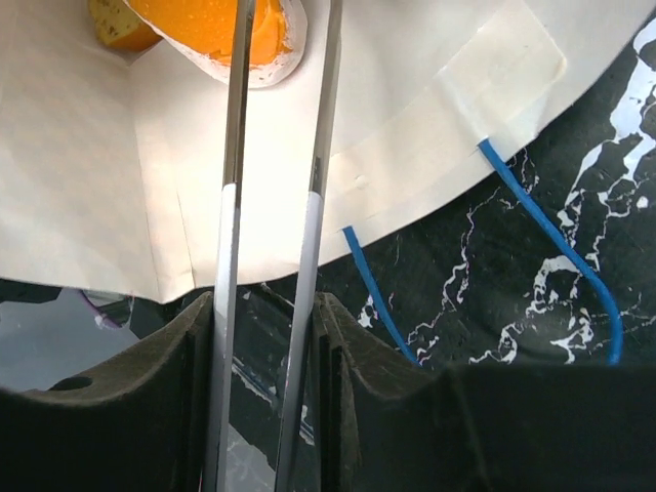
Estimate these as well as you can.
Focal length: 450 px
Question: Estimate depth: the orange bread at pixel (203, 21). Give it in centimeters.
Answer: 23.4 cm

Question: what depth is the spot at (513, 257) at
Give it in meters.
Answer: 0.226 m

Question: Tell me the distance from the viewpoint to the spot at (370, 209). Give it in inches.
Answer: 10.2 in

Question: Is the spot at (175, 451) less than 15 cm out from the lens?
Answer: yes

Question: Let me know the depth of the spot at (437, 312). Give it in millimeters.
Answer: 251 mm

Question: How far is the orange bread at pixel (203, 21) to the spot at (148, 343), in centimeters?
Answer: 20.1 cm

